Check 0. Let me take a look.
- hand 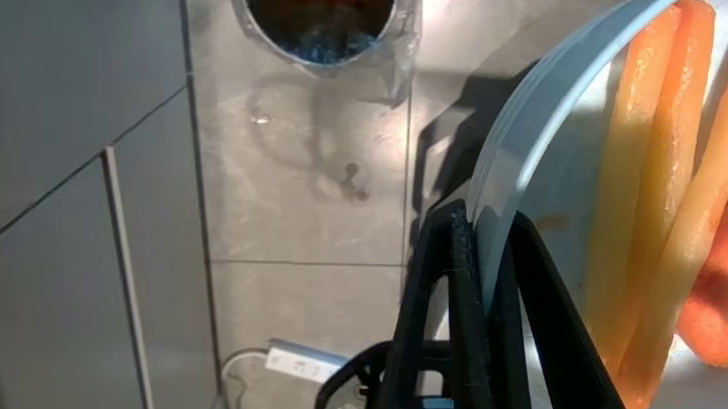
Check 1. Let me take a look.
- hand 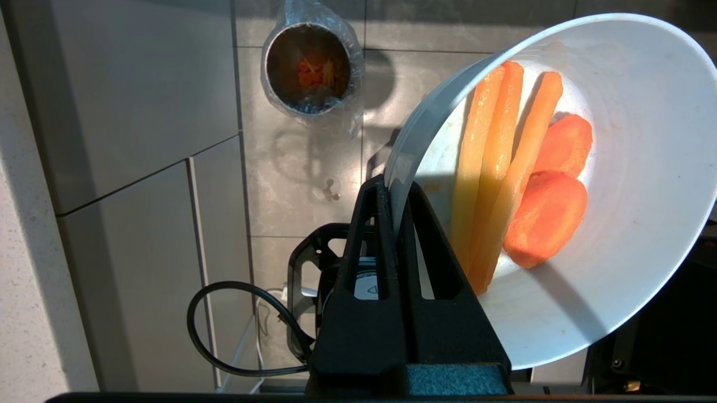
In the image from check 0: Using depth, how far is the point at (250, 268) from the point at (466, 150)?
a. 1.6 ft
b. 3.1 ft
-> a. 1.6 ft
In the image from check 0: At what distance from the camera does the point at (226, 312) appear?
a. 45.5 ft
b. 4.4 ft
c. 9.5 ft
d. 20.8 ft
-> b. 4.4 ft
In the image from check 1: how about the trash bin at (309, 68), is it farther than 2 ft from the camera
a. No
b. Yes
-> b. Yes
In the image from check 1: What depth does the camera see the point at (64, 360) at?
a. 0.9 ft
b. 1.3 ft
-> b. 1.3 ft
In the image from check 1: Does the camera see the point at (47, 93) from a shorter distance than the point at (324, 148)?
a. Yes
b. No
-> a. Yes
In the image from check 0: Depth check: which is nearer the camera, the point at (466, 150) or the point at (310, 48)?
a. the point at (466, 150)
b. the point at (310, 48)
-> b. the point at (310, 48)
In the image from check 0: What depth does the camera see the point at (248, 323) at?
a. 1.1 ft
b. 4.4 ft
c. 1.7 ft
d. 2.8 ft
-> b. 4.4 ft
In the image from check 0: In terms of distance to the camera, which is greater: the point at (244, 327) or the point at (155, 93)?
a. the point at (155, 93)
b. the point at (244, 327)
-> b. the point at (244, 327)
